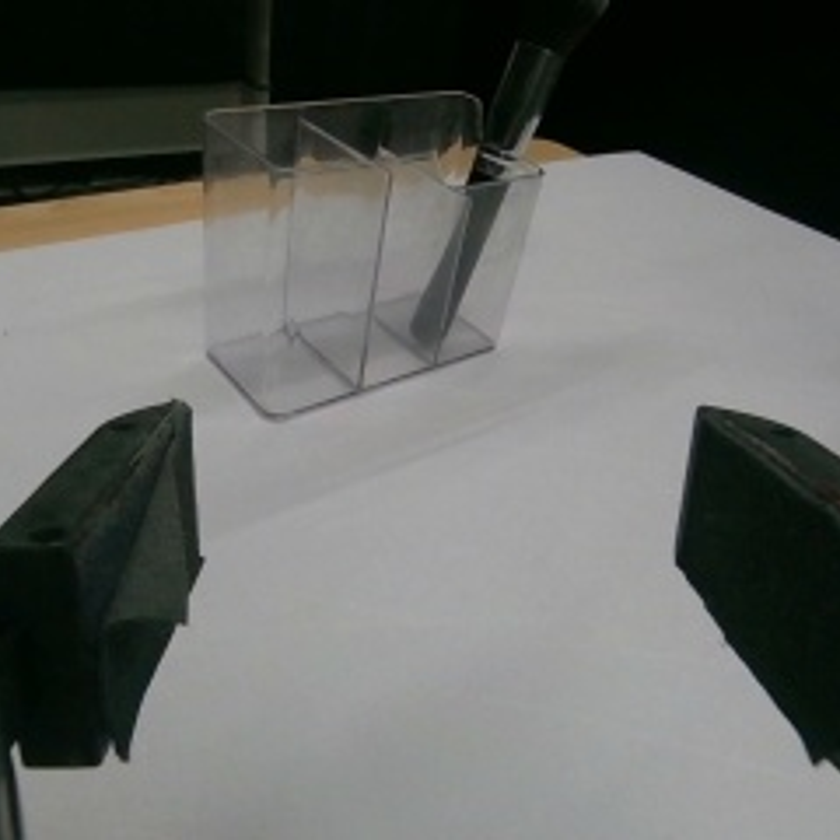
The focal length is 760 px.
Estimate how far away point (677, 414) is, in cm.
34.2
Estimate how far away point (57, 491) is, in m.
0.075
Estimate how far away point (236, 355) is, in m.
0.304
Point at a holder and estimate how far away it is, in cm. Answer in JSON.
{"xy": [365, 236], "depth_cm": 27.0}
